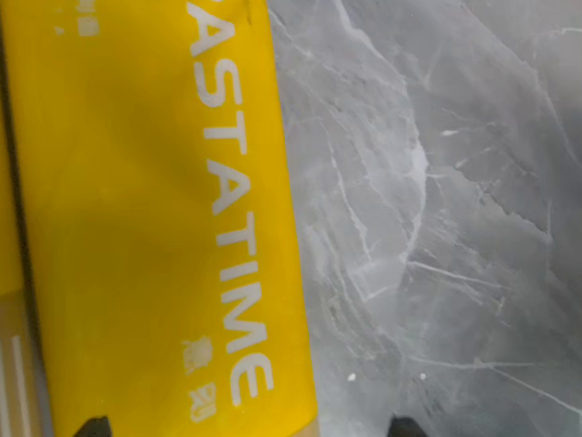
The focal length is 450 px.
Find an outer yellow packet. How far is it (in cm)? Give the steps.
Position in the image: (149, 227)
Endpoints: (27, 228), (289, 182)
Apparent size = sqrt((289 - 27)^2 + (228 - 182)^2) = 266 px
Physical size: about 8.0 cm
Depth = focal length * physical size / apparent size = 450 * 8.0 / 266 = 13.5 cm
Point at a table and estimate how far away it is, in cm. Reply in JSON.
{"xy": [473, 129], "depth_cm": 22.9}
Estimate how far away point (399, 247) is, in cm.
20.0
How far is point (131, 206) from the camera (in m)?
0.13
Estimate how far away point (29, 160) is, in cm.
12.4
